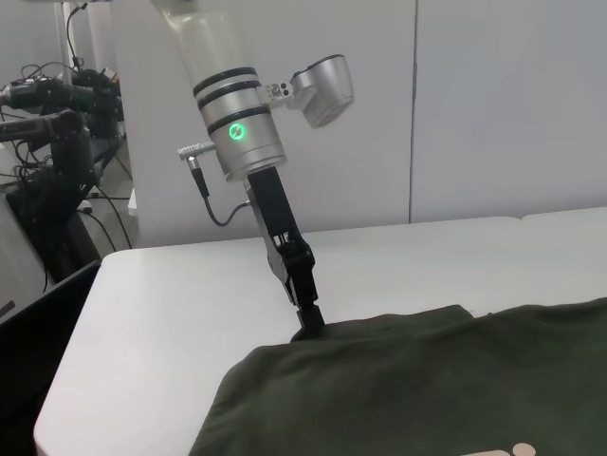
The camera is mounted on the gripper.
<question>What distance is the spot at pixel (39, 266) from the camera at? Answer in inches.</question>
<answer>Depth: 70.4 inches.</answer>
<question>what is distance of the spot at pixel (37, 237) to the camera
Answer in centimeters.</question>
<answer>Somewhere near 175.1 centimeters.</answer>
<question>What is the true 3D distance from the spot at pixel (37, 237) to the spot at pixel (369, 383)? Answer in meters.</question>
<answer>They're about 1.568 meters apart.</answer>
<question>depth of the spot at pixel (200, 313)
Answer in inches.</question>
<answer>Its depth is about 23.6 inches.</answer>
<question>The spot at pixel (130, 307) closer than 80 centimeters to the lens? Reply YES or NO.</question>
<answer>YES</answer>
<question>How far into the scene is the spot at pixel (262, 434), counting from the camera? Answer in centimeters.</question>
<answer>Close to 39.6 centimeters.</answer>
